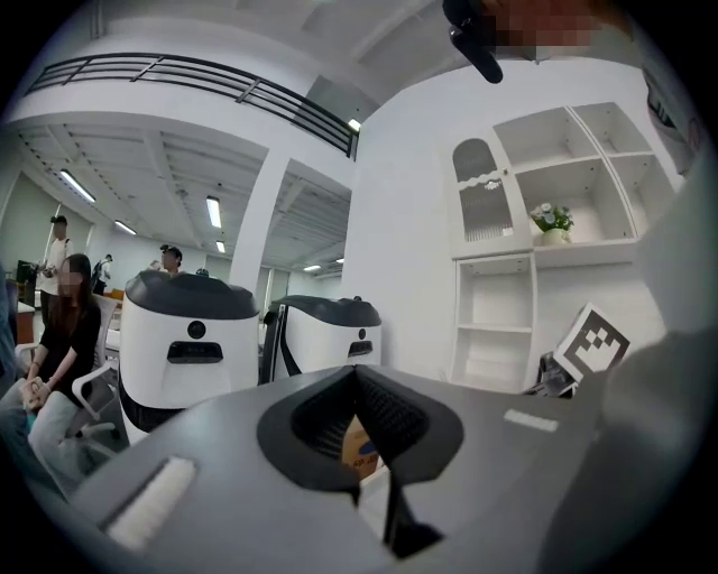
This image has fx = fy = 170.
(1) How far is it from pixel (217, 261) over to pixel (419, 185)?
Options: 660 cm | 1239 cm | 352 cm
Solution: 660 cm
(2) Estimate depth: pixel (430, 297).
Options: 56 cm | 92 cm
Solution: 92 cm
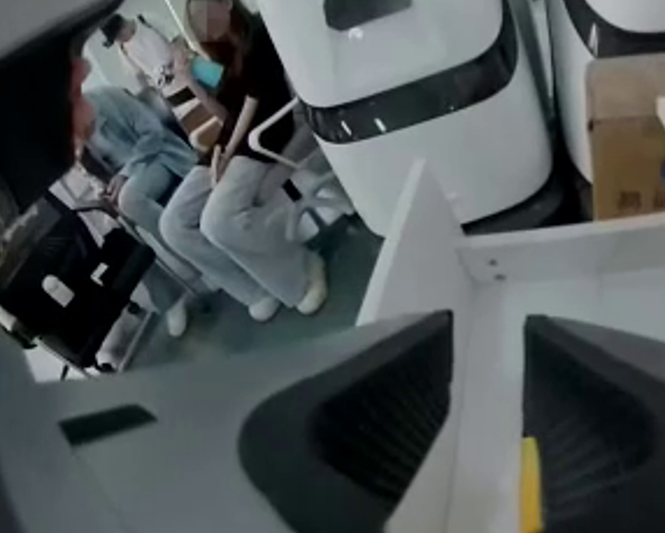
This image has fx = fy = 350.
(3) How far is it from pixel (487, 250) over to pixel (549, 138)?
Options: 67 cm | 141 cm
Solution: 67 cm
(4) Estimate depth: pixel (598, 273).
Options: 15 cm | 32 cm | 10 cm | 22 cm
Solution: 32 cm
